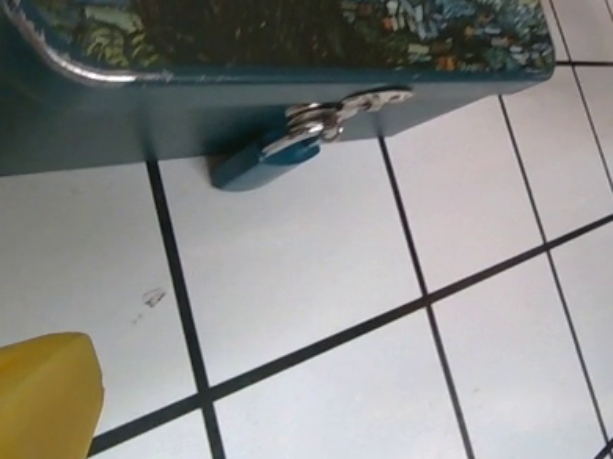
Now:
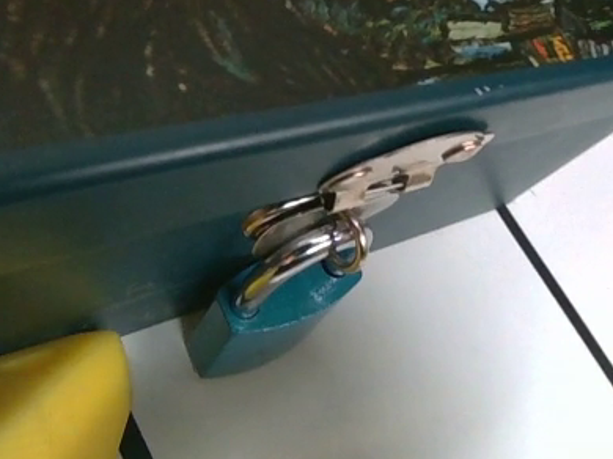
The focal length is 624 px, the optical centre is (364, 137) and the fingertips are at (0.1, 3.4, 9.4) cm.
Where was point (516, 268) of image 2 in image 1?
[378, 171]
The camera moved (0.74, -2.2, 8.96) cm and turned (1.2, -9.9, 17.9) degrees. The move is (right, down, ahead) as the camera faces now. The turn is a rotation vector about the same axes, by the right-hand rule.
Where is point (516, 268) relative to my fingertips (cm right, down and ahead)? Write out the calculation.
In image 1: (378, 171)
Lens distortion: small
Without the rotation = (378, 171) rotated by (-1.2, 9.9, -17.9) degrees = (498, 162)
Parallax in y = 162 - 268 = -106 px
Pixels from centre = 162 - 137 = 25 px
Depth = (focal length * move down - pixels from centre * move ahead) / parallax = (624 * (-2.2) - 25 * 8.96) / (-106) = (-1372.8 - 224) / (-106) = -1596.8 / (-106) = 15.1 cm
Right of the camera = (x - centre x) * depth / focal length = (516 - 364) * 15.1 / 624 = 3.7 cm
Down from the camera = (y - centre y) * depth / focal length = (268 - 137) * 15.1 / 624 = 3.2 cm
From the fingertips = (right, down, depth) - fingertips = (3.7, 3.2, 15.1) - (0.1, 3.4, 9.4) = (3.6, -0.2, 5.7) cm
Between the fingers? no
